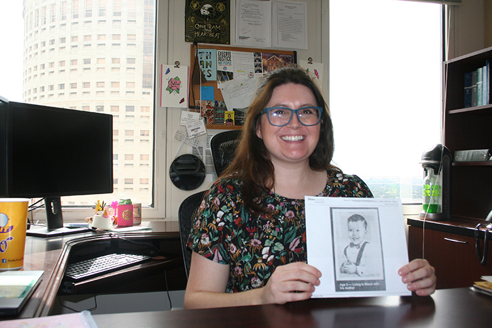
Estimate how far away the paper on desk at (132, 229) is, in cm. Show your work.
Edge pixels: (111, 230), (151, 227)
Actual size ≈ 20.2 cm
Size in the image = √((151 - 111)² + (230 - 227)²) = 40 px
Focal length ≈ 340 px
Depth = focal length × actual size / size in the image = 340 × 20.2 / 40 = 171.7 cm
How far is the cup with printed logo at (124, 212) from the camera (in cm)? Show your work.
Edge pixels: (125, 198), (124, 226)
Actual size ≈ 14.9 cm
Size in the image = √((125 - 124)² + (226 - 198)²) = 28 px
Depth = focal length × actual size / size in the image = 340 × 14.9 / 28 = 180.9 cm
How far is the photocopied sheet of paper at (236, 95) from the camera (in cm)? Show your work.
Edge pixels: (221, 92), (258, 85)
Actual size ≈ 23.5 cm
Size in the image = √((258 - 221)² + (92 - 85)²) = 38 px
Depth = focal length × actual size / size in the image = 340 × 23.5 / 38 = 210.3 cm
